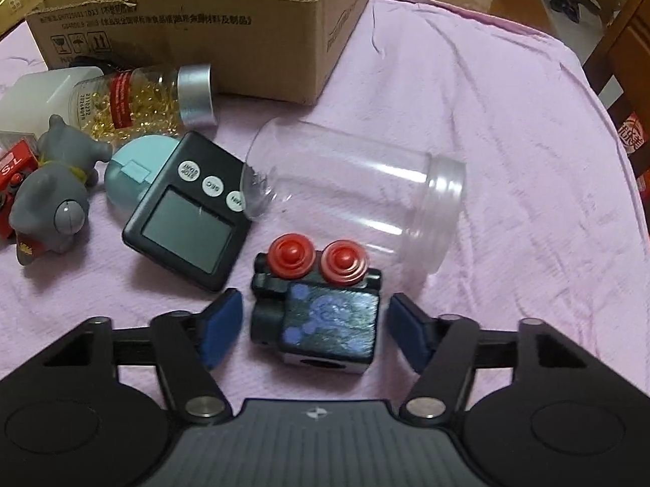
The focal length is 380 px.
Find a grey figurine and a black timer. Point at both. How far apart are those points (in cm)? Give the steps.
Grey figurine: pixel (51, 204), depth ≈ 14.5 cm
Black timer: pixel (191, 224), depth ≈ 16.6 cm
Gap in the image plane ≈ 6.8 cm
Depth gap = 16.6 - 14.5 = 2.1 cm
Total distance = √(gap in the image plane² + depth gap²) = √(6.8² + 2.1²) = 7.1 cm
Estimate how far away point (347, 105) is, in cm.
24.2
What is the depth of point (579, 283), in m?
0.17
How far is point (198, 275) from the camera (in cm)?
15.9
